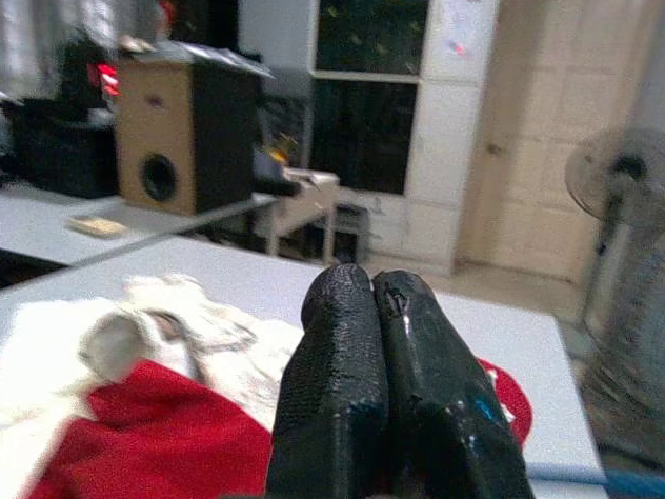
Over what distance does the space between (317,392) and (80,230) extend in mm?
939

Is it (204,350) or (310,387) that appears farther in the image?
(204,350)

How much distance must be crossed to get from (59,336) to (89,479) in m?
0.312

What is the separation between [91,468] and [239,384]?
0.375 feet

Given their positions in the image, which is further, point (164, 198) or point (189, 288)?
point (164, 198)

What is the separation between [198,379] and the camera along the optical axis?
301mm

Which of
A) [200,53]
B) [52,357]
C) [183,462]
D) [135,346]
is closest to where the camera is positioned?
[183,462]

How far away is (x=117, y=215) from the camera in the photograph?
969 millimetres

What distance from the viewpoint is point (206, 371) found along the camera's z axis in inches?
11.92

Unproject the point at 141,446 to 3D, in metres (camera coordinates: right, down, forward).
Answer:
(-0.103, 0.106, 0.228)

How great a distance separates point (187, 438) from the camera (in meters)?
0.242

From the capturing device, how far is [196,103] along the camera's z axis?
0.927m

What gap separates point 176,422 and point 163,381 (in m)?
0.025

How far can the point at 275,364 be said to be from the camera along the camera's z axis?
33.7 cm

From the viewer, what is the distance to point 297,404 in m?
0.062

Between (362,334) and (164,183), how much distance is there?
3.397 feet

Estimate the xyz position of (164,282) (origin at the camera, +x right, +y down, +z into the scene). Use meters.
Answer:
(-0.219, 0.043, 0.555)

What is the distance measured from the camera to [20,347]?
0.439 m

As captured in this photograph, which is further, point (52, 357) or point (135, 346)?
point (52, 357)

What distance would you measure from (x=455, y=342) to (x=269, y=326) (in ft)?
1.035

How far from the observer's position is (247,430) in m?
0.257

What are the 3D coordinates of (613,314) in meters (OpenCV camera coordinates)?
(0.476, 0.110, 0.720)

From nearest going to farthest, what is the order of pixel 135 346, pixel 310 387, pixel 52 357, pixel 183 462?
1. pixel 310 387
2. pixel 183 462
3. pixel 135 346
4. pixel 52 357
